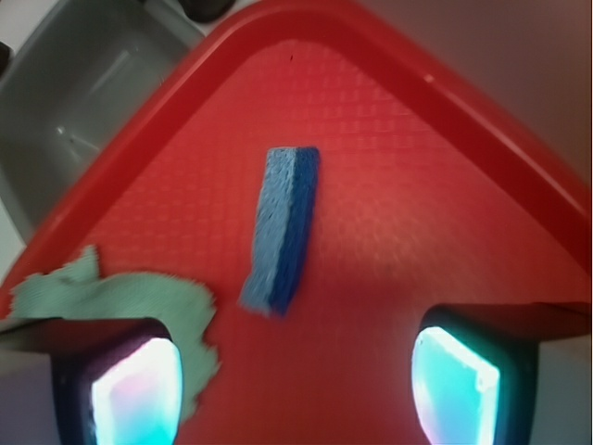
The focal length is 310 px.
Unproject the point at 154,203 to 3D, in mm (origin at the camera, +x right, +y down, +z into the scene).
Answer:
(-80, -15, 190)

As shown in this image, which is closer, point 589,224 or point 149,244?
point 589,224

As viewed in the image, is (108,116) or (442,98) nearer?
(442,98)

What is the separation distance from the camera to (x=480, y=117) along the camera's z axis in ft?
0.472

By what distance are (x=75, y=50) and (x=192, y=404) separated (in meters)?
0.266

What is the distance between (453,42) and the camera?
0.150 metres

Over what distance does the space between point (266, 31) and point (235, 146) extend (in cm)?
7.3

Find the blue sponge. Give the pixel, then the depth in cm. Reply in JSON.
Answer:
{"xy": [283, 230], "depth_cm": 16.0}

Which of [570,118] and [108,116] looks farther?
[108,116]

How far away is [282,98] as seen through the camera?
0.586 feet

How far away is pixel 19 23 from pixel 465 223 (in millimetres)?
430

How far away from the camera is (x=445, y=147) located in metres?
0.157

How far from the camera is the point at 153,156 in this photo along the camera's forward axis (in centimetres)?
19.2

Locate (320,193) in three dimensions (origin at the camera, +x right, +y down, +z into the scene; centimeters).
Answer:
(2.1, -1.9, 17.0)

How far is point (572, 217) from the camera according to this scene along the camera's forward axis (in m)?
0.132

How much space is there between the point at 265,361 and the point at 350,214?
0.093m

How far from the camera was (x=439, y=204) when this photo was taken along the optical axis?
15.5 centimetres

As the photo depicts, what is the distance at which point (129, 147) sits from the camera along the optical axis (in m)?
0.186
